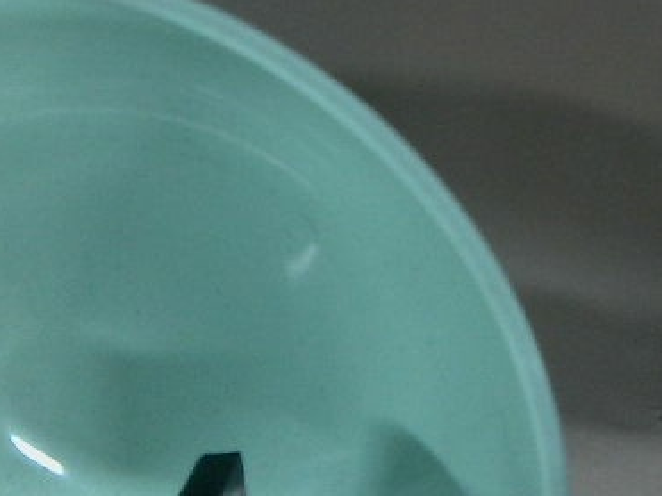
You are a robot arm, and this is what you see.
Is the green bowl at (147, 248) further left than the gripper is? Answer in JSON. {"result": true}
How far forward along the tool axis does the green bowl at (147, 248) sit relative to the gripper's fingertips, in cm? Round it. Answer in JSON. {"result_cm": 1}
